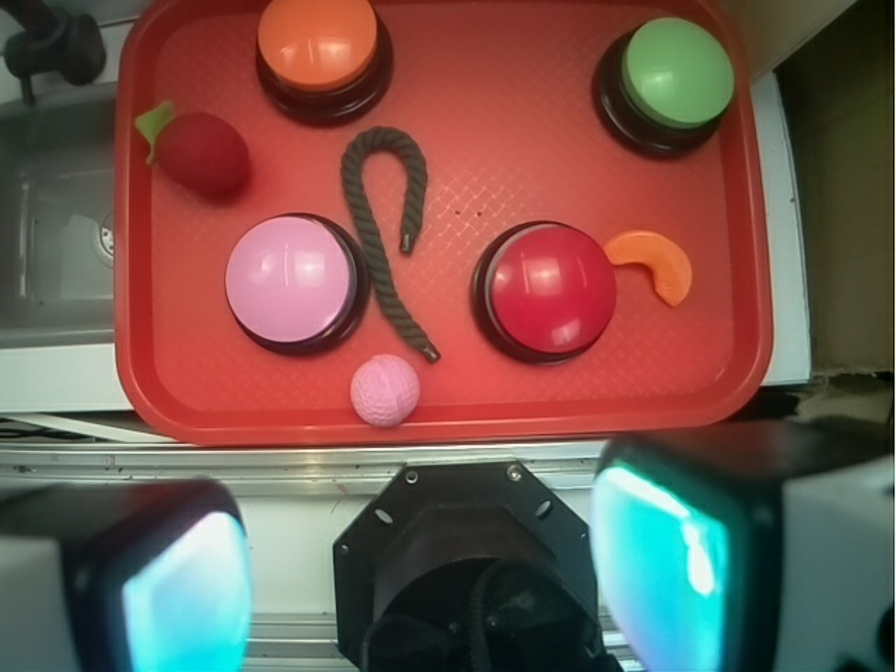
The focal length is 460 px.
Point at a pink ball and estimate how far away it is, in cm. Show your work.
Position in the image: (385, 388)
Edges: (359, 416), (409, 366)
Apparent span = sqrt((409 - 359)^2 + (416 - 366)^2) = 71 px
Actual span: about 4.0 cm
Depth = focal length * actual span / apparent span = 460 * 4.0 / 71 = 25.9 cm
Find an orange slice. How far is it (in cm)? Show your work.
Position in the image: (655, 262)
Edges: (617, 234), (690, 288)
Apparent span = sqrt((690 - 617)^2 + (288 - 234)^2) = 91 px
Actual span: about 5.8 cm
Depth = focal length * actual span / apparent span = 460 * 5.8 / 91 = 29.3 cm
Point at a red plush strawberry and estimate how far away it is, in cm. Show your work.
Position in the image: (206, 153)
Edges: (136, 126), (248, 171)
Apparent span = sqrt((248 - 136)^2 + (171 - 126)^2) = 121 px
Actual span: about 7.1 cm
Depth = focal length * actual span / apparent span = 460 * 7.1 / 121 = 27.0 cm
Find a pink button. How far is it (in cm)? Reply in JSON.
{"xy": [290, 280], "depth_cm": 25.7}
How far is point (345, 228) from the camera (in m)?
0.287
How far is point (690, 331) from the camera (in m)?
0.291
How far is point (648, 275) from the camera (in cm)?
29.1
